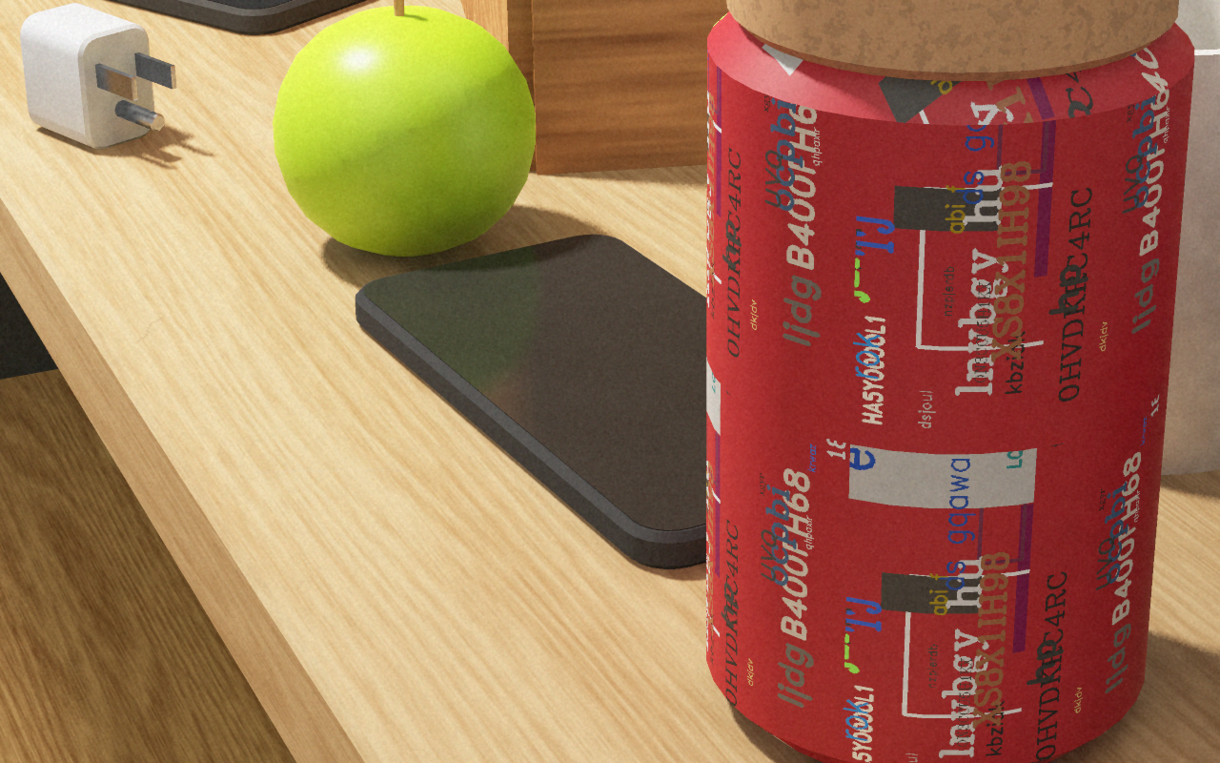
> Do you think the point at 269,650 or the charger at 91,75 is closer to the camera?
The point at 269,650, it seems.
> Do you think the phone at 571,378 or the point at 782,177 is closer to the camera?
The point at 782,177, it seems.
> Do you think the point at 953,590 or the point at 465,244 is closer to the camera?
The point at 953,590, it seems.
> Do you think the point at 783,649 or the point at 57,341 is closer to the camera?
The point at 783,649, it seems.
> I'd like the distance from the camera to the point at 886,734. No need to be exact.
Roughly 44 cm.
